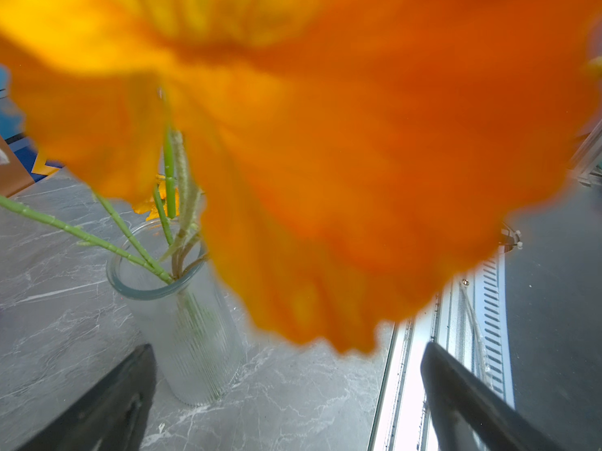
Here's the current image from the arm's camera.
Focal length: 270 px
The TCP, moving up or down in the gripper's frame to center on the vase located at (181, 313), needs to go 68 mm down.
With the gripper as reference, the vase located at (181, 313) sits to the left.
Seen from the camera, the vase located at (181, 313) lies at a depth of 197 mm.
